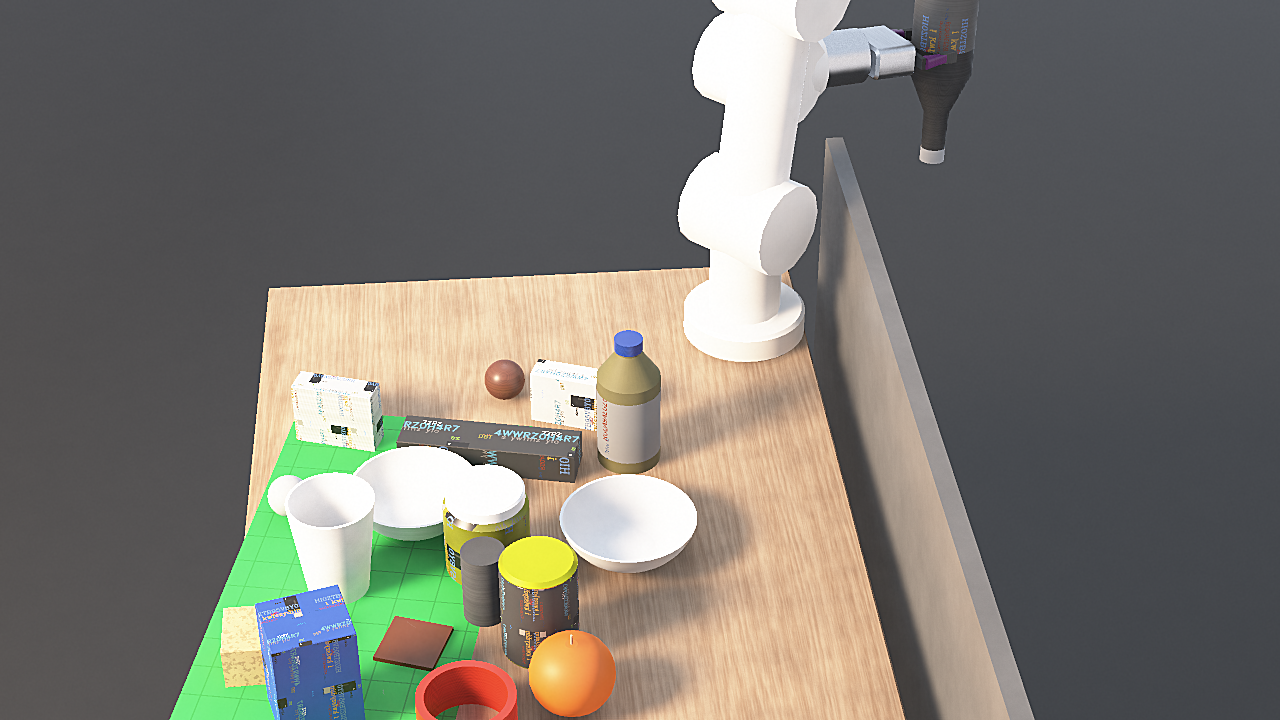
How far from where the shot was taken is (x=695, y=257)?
4.003 metres

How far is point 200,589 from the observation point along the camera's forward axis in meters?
3.247

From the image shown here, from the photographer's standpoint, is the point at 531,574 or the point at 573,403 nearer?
the point at 531,574

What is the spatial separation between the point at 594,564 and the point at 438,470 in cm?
22.3

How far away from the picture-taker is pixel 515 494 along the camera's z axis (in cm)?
207.8

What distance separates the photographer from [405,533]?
213.3 centimetres

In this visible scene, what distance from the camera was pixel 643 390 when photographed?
2206 millimetres

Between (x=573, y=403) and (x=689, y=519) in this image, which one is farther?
(x=573, y=403)

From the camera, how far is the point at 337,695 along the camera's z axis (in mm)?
1927

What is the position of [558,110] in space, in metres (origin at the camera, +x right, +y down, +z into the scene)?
(-0.170, -0.520, 4.462)

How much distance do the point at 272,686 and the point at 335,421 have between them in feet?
1.397

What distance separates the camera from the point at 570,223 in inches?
161.43

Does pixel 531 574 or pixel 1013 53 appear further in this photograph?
pixel 1013 53

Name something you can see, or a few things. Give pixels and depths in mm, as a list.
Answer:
- can [536,594]: 1963 mm
- bowl [628,522]: 2194 mm

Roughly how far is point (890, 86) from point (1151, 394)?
3.779ft

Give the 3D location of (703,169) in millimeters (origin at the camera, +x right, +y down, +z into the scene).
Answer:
(70, -211, 2377)

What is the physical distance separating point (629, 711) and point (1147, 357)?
78.85 inches

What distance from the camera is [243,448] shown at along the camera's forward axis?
353.0 centimetres
